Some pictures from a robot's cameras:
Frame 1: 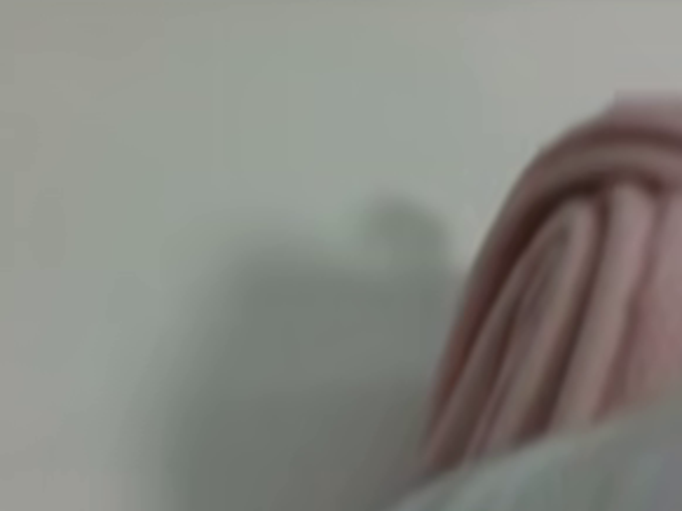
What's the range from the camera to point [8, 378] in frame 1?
About 22.4 cm.
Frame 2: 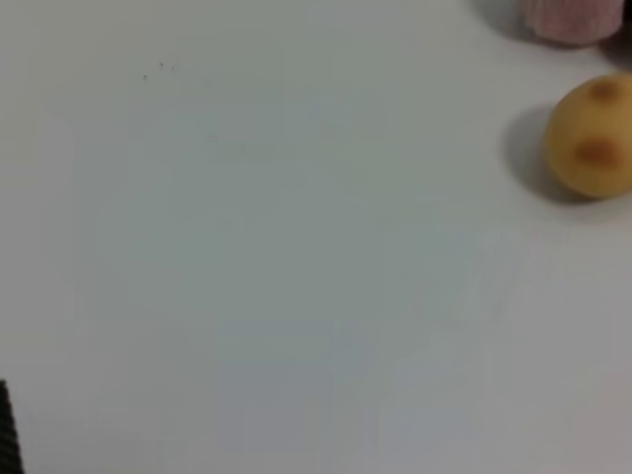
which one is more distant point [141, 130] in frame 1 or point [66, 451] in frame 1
Point [141, 130] in frame 1.
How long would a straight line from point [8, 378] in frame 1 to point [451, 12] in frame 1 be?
About 12.8 cm.
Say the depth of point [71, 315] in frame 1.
About 23.3 cm.
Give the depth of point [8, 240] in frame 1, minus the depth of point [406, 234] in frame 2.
-20.0 cm.
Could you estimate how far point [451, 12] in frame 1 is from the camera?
About 30.0 cm.
